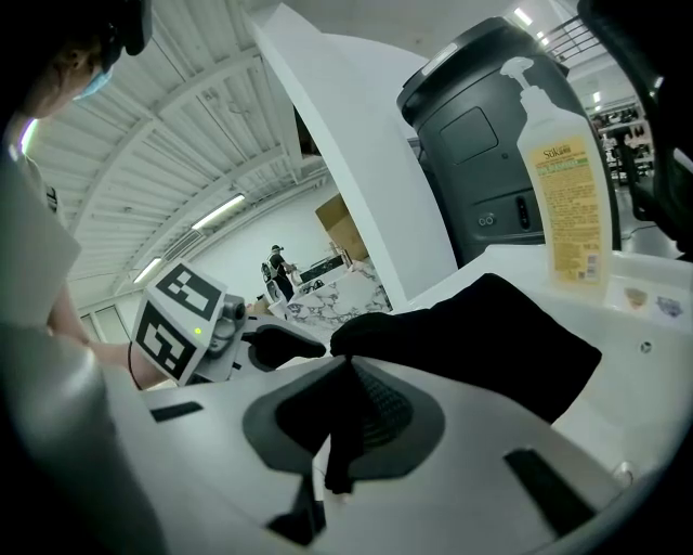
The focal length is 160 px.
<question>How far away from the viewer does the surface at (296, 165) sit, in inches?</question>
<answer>107.4 inches from the camera.</answer>
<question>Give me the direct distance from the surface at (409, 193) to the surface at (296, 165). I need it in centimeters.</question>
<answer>Just about 320.3 centimeters.</answer>
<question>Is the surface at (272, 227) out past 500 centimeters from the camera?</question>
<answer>no</answer>
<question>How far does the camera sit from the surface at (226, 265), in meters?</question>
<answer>The depth is 3.438 meters.</answer>
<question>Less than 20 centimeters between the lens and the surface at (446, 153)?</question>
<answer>no</answer>
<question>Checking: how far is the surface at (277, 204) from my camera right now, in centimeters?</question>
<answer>That's 356.5 centimeters.</answer>
